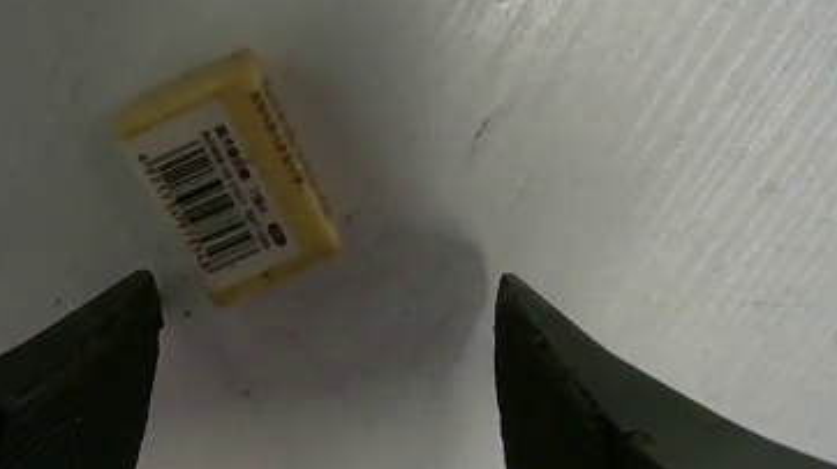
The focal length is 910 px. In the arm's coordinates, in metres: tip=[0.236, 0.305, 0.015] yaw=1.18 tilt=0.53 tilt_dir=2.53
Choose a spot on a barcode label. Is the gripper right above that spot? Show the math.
Barcode label: pixel (204, 206)
Spot straight below the gripper: (321, 283)
Gap right in the image ≈ -0.017 m
Gap up in the image ≈ 0.019 m
Image right, in the arm's axes = (cos(yaw), sin(yaw)) = (cos(1.18), sin(1.18)) = (0.381, 0.925)
Image up, in the arm's axes = (-sin(yaw), cos(yaw)) = (-0.925, 0.381)
Move = gap right × image right + gap up × image up = -0.017 × (0.381, 0.925) + 0.019 × (-0.925, 0.381) = (-0.024, -0.008) m
New position = tip + move = (0.236, 0.305) + (-0.024, -0.008) = (0.212, 0.297) m
Length of the move = √((-0.024)² + (-0.008)²) = 0.025 m
Lined up (within 0.02 m)? 0.025 ≥ 0.02, so no
